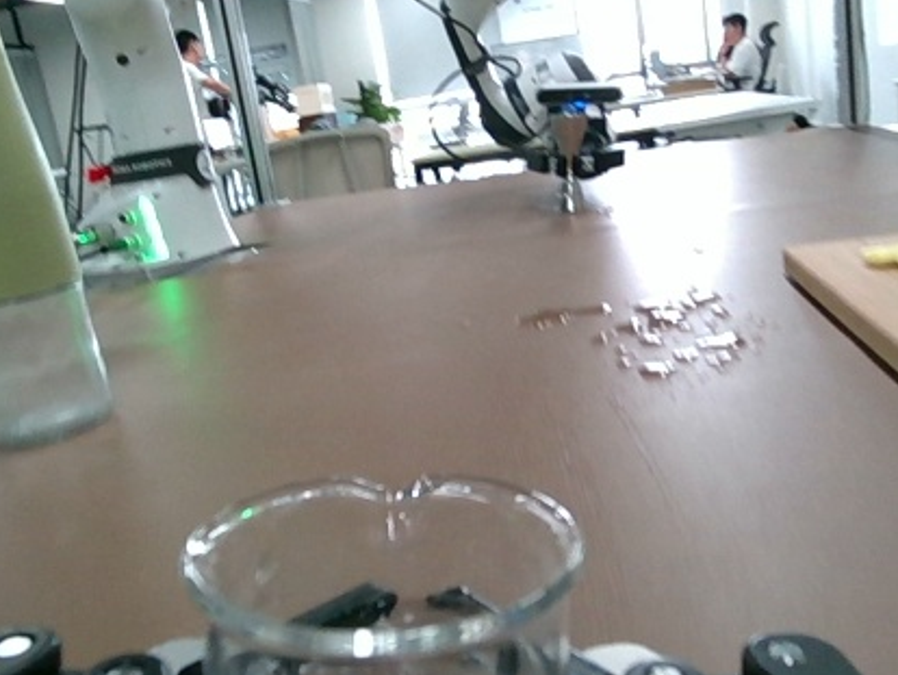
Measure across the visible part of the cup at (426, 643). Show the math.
True span ≈ 4.8 cm
Edge pixels: (209, 643), (567, 643)
Span in the image = 567 - 209 = 358 px
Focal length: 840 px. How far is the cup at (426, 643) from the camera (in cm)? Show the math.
Distance = focal length × true span / span in the image = 840 × 4.8 / 358 = 11.3 cm
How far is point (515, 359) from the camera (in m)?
0.502
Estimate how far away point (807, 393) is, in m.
0.385
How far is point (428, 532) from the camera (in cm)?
16.4
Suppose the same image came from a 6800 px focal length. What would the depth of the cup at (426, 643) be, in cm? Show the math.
Distance = focal length × true span / span in the image = 6800 × 4.8 / 358 = 91.2 cm
